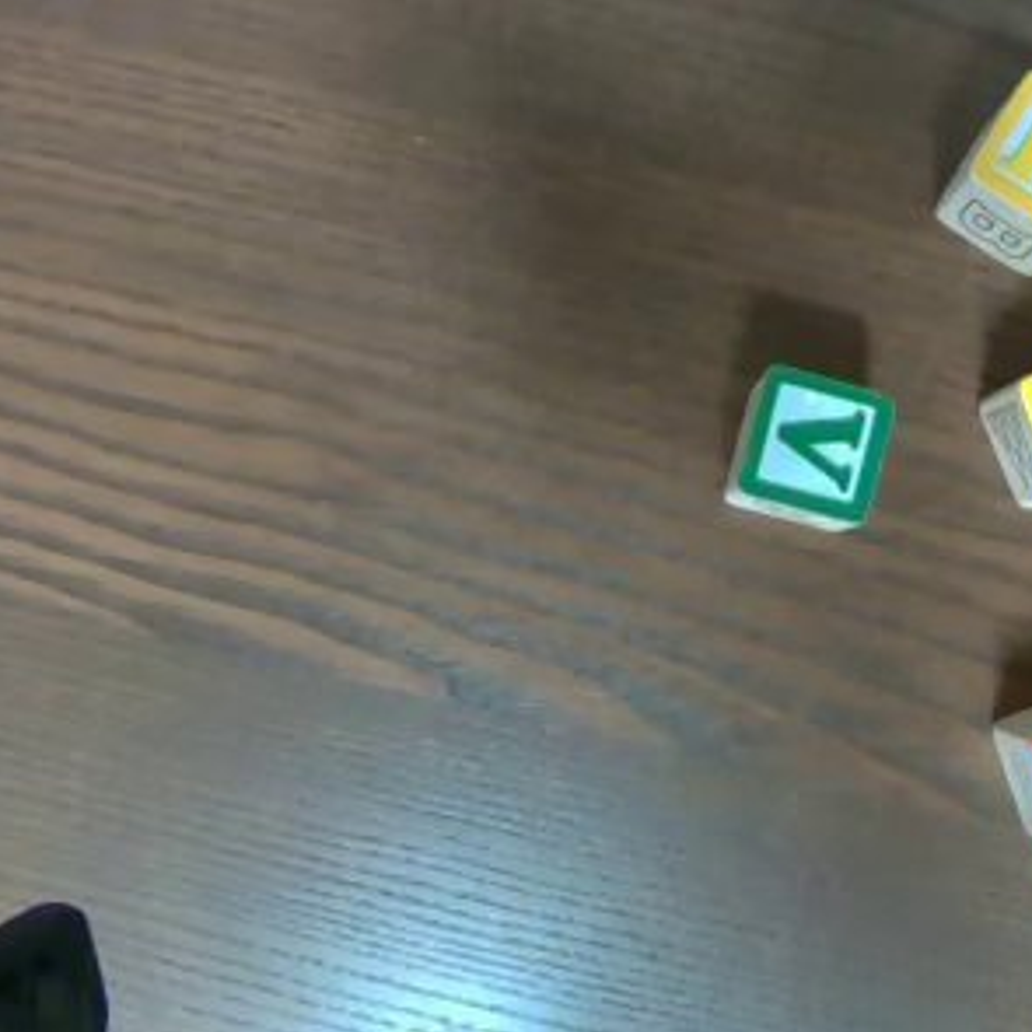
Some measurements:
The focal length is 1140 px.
To move the green-edged wooden cube at x=820, y=425 toward the frame edge it is already nearest, should the wrist yaw left or right?
left
Which way, right or left, should the robot turn its wrist to bring the green-edged wooden cube at x=820, y=425 to the middle of the picture?
right
